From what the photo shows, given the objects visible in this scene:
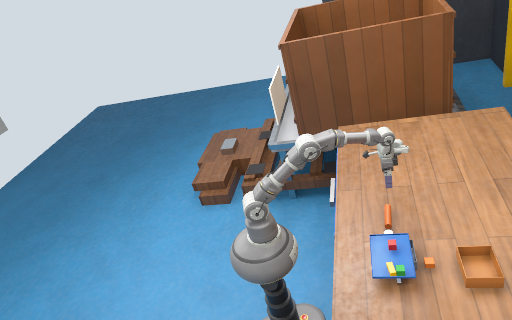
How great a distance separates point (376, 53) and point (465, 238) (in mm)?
1634

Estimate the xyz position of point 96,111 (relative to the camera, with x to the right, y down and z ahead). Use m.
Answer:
(-3.128, -0.951, 7.714)

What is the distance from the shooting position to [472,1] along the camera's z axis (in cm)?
513.5

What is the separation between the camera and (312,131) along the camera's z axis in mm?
3457

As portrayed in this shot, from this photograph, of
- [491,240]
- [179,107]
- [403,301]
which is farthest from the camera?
[179,107]

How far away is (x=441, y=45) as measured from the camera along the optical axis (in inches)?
112.98

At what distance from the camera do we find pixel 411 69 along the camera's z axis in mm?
3004

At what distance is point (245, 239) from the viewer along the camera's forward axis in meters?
1.89

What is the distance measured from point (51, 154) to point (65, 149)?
227 millimetres

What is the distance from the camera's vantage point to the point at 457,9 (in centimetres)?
521.9

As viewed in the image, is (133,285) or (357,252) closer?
(357,252)

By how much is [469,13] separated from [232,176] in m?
3.87

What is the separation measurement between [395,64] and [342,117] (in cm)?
59.4

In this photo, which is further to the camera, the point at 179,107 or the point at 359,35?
the point at 179,107

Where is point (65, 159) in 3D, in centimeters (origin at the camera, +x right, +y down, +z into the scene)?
(-293.3, -0.8, 605.6)

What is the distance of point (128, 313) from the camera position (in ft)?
10.23

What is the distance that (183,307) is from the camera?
3035 mm

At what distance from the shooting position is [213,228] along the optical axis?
376.4 cm

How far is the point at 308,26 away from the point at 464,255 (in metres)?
2.99

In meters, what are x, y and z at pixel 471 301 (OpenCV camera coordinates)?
(0.869, 0.571, 1.587)

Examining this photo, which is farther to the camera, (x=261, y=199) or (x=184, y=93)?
(x=184, y=93)

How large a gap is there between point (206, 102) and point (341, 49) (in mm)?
3952

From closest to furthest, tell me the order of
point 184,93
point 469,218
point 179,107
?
point 469,218 < point 179,107 < point 184,93
